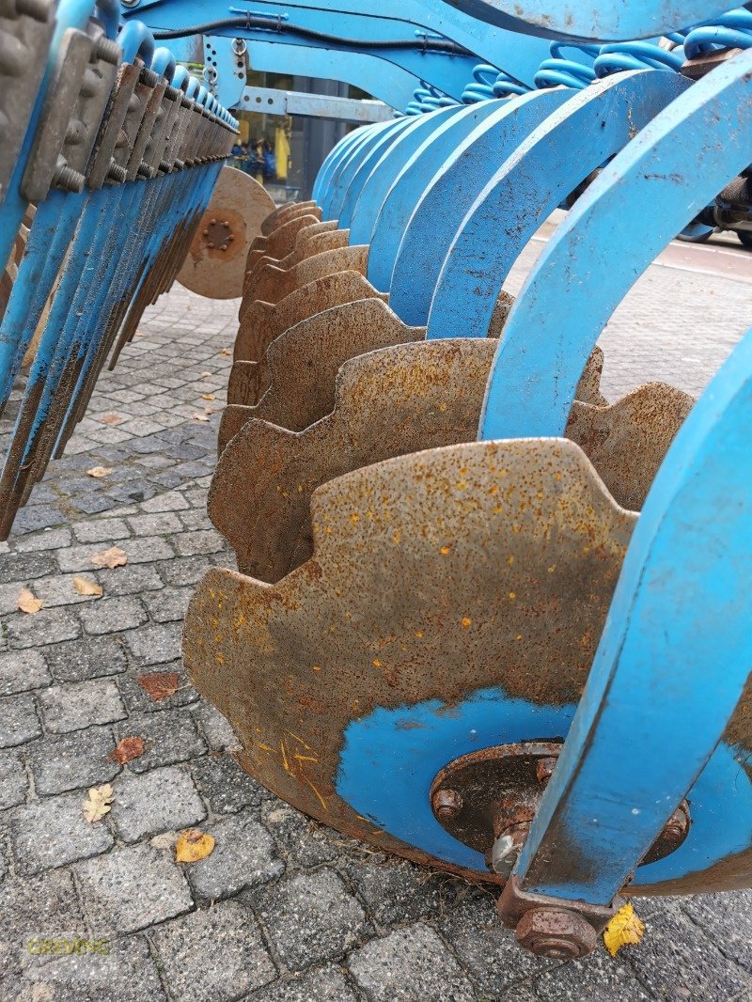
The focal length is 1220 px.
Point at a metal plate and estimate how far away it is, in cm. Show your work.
Location: (412, 629)
Opposite edges: (252, 770), (597, 477)
Apparent size = sqrt((597 - 252)**2 + (770 - 477)**2) = 453 px
Actual size ~ 33.3 cm
Distance from the camera = focal length * actual size / apparent size = 1220 * 33.3 / 453 = 89.7 cm
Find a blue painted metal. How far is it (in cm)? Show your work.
Location: (539, 191)
Opposite edges: (429, 335), (643, 70)
Apparent size = sqrt((643 - 429)**2 + (335 - 70)**2) = 341 px
Actual size ~ 34.6 cm
Distance from the camera = focal length * actual size / apparent size = 1220 * 34.6 / 341 = 123.8 cm
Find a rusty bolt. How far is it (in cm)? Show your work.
Location: (556, 934)
Opposite edges: (516, 928), (597, 940)
Apparent size = sqrt((597 - 516)**2 + (940 - 928)**2) = 82 px
Actual size ~ 6.0 cm
Distance from the camera = focal length * actual size / apparent size = 1220 * 6.0 / 82 = 89.3 cm
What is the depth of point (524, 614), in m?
0.882
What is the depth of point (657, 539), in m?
0.783
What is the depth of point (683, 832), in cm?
92.9
